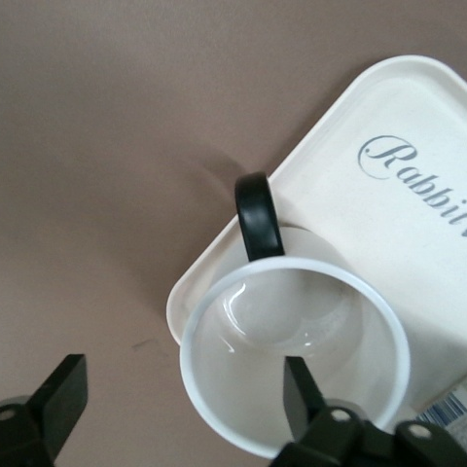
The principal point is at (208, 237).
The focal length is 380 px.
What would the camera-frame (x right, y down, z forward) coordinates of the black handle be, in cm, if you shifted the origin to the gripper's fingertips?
(3.0, -7.8, -0.6)
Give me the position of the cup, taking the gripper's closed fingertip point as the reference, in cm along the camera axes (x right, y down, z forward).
(5.9, -2.4, 7.5)
